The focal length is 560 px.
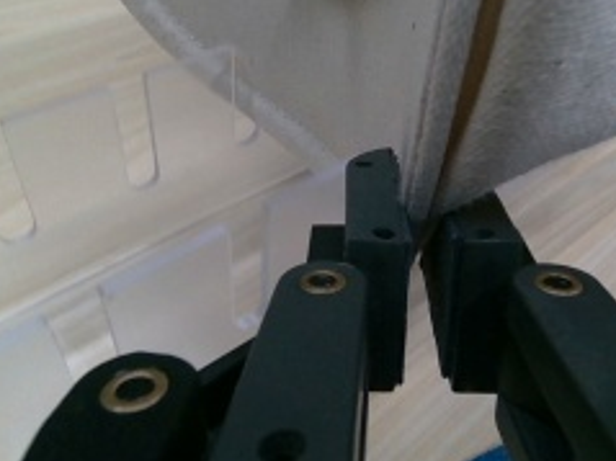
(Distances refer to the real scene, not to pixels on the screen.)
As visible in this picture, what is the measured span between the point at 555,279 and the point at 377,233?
0.088 feet

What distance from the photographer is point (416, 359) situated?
18.3 centimetres

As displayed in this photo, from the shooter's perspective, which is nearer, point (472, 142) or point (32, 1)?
point (472, 142)

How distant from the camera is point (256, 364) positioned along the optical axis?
0.062 metres

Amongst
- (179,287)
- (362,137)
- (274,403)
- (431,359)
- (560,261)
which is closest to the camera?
(274,403)

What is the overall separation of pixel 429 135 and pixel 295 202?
50 millimetres

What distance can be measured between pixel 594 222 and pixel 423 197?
0.529 ft

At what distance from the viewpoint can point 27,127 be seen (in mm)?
157

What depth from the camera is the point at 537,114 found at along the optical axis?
83 millimetres

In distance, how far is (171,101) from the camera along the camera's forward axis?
0.587 ft

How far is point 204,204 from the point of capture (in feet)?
0.704

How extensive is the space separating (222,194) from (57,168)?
0.062 metres

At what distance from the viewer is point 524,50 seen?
2.91 inches

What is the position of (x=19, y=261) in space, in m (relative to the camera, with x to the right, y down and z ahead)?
(-0.087, 0.009, 0.183)

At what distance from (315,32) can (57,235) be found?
102 mm

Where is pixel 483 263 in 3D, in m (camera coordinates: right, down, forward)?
(0.026, 0.005, 0.082)

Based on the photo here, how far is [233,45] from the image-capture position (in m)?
0.183

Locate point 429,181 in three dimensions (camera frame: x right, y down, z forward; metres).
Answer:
(0.020, -0.008, 0.091)

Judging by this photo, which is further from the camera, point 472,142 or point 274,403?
point 472,142

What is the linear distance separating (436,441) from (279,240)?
8.0 cm

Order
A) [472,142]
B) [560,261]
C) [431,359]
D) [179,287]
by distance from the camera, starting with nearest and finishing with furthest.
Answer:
[472,142]
[179,287]
[431,359]
[560,261]

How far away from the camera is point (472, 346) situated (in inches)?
3.40

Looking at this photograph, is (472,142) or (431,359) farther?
(431,359)
